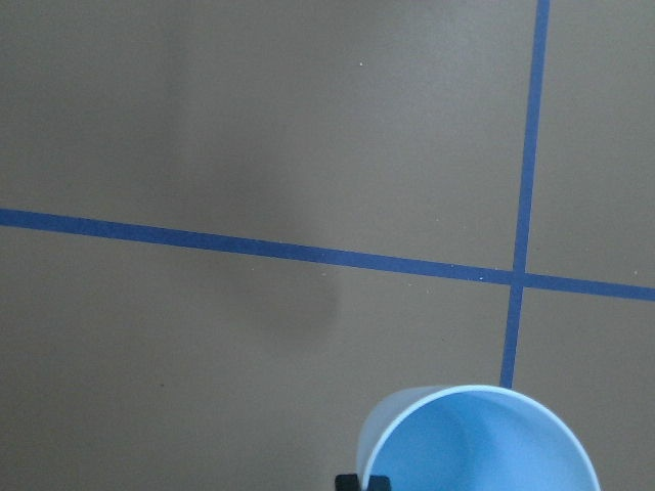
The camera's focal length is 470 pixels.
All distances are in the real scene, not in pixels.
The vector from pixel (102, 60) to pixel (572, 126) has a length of 325 mm.
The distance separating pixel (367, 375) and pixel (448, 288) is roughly 83 mm.
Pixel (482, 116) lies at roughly 337 mm from the camera.
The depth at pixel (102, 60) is 288 mm.
